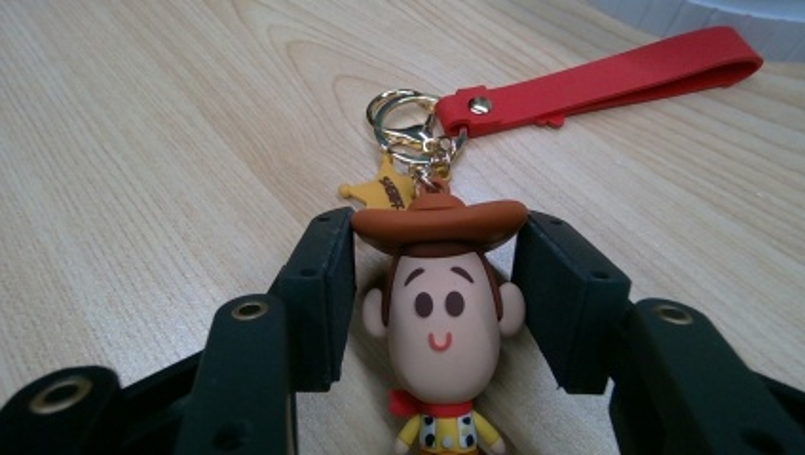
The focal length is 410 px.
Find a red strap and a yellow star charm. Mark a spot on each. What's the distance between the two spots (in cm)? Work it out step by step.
Red strap: at (699, 61), depth: about 13.4 cm
Yellow star charm: at (384, 194), depth: about 12.5 cm
Difference across the image: about 11.1 cm
Depth difference = 13.4 - 12.5 = 0.9 cm
Distance = sqrt(difference across the image^2 + depth difference^2) = sqrt(11.1^2 + 0.9^2) = 11.1 cm
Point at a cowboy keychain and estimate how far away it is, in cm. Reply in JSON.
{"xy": [443, 311], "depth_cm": 7.5}
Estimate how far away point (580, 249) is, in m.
0.08
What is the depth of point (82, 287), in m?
0.12
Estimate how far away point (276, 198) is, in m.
0.13
